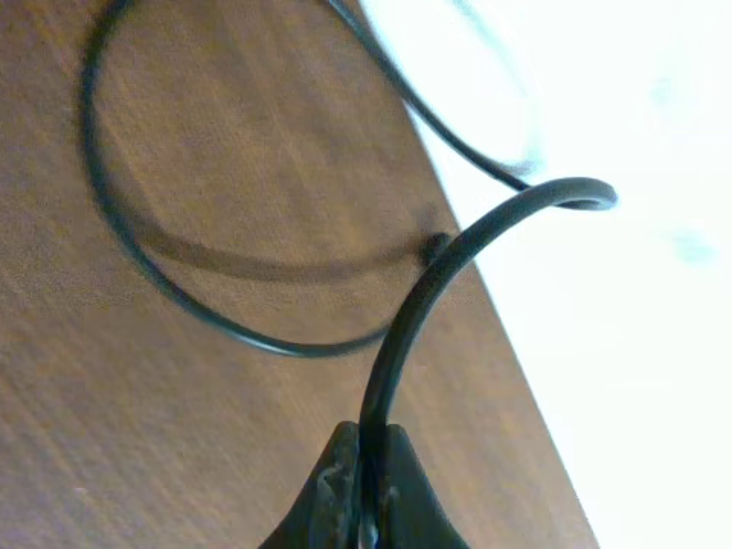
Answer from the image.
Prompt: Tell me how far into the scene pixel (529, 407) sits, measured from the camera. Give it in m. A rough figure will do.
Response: 0.32 meters

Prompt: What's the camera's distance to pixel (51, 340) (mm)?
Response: 171 millimeters

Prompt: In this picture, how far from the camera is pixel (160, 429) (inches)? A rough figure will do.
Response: 7 inches

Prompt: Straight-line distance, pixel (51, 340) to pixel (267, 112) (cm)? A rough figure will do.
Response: 12 centimeters

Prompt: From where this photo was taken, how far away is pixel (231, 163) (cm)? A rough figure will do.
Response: 21 centimeters

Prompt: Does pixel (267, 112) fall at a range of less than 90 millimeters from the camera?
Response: no

